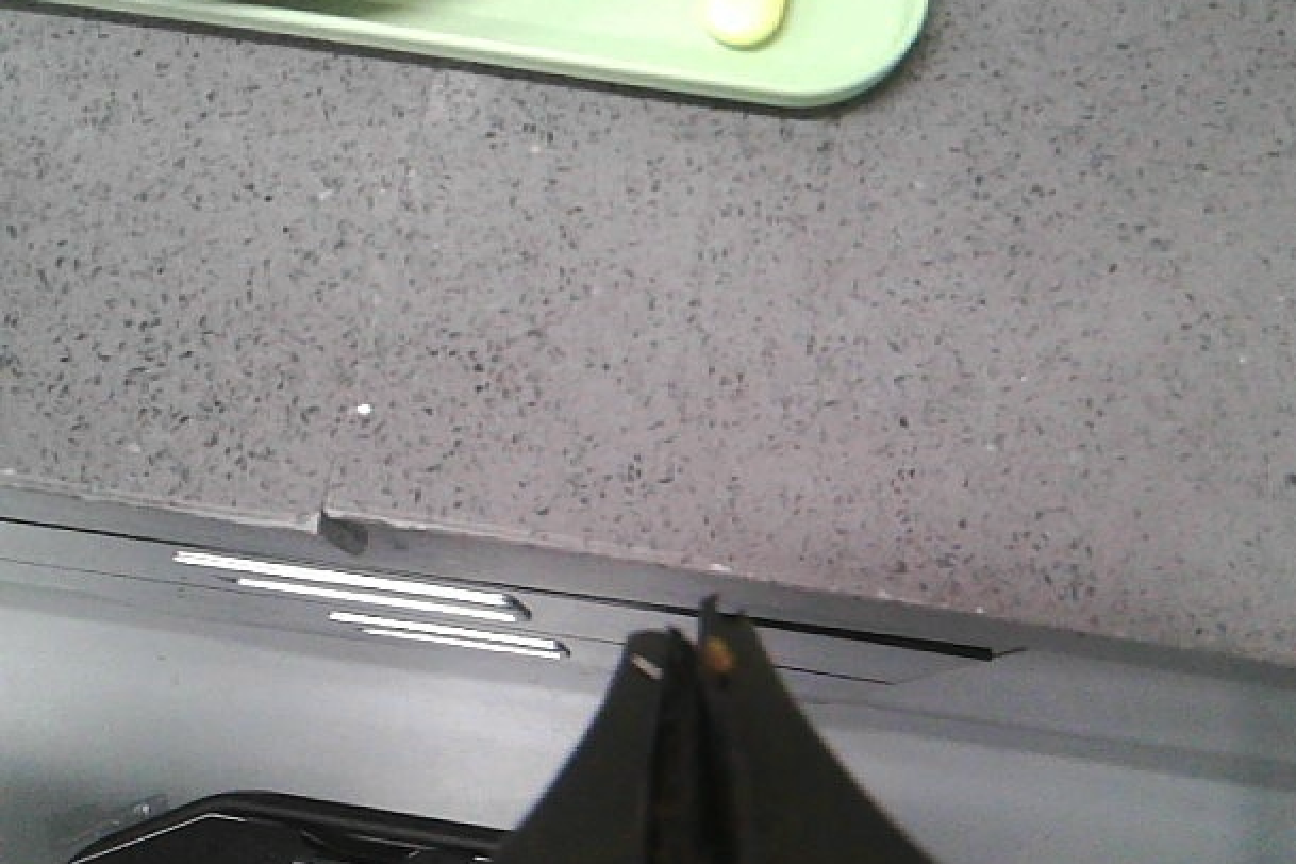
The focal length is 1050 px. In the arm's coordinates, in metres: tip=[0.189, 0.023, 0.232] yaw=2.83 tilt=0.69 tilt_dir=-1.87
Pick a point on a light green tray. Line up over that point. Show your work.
Light green tray: at (603, 9)
Going straight down, the gripper lands at: (705, 748)
Gap right in the picture ≈ -0.023 m
Gap up in the picture ≈ 0.196 m
Picture right, in the arm's axes = (cos(yaw), sin(yaw)) = (cos(2.83), sin(2.83)) = (-0.952, 0.307)
Picture up, in the arm's axes = (-sin(yaw), cos(yaw)) = (-0.307, -0.952)
Move = gap right × picture right + gap up × picture up = -0.023 × (-0.952, 0.307) + 0.196 × (-0.307, -0.952) = (-0.038, -0.194) m
Goal = tip + move = (0.189, 0.023) + (-0.038, -0.194) = (0.151, -0.171) m
Distance to move = √((-0.038)² + (-0.194)²) = 0.198 m
Lined up before the move (within 0.02 m)? 0.198 ≥ 0.02, so no
